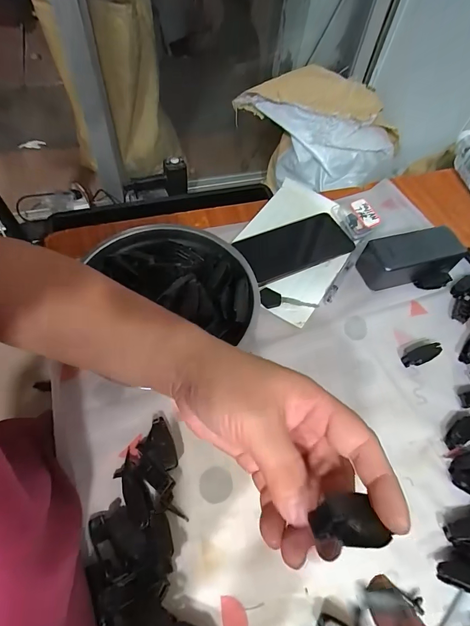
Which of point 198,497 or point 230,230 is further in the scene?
point 230,230

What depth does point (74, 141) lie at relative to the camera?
1.365 m

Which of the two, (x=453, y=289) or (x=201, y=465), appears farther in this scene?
(x=453, y=289)

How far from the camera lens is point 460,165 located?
0.586 metres

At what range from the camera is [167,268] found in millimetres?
369

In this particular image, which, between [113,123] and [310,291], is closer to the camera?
[310,291]

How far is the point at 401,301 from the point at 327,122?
28.28 inches

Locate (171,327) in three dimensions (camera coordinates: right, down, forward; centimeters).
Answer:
(-4.0, 0.9, 21.9)

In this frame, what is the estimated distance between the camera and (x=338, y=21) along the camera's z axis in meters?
1.022

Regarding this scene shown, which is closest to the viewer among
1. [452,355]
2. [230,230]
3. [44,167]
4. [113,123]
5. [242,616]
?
[242,616]

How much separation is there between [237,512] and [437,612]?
0.611ft

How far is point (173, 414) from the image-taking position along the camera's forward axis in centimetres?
36.7

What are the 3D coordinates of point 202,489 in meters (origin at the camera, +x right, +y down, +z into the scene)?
(-0.032, 0.171, 0.341)

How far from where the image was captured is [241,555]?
313mm

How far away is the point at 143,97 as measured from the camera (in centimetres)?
110.2

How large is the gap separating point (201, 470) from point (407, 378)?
259 millimetres

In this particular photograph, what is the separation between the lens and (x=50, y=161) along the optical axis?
1.425 meters

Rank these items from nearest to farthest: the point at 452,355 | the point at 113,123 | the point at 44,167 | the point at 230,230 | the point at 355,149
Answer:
the point at 452,355, the point at 230,230, the point at 355,149, the point at 113,123, the point at 44,167

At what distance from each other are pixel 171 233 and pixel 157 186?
78.0 cm

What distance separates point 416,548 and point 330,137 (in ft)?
3.191

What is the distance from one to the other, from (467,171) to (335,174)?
1.638 ft

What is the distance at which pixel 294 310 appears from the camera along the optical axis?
445mm

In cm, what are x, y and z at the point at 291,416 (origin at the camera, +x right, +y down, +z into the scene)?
(3.0, 5.5, 18.5)
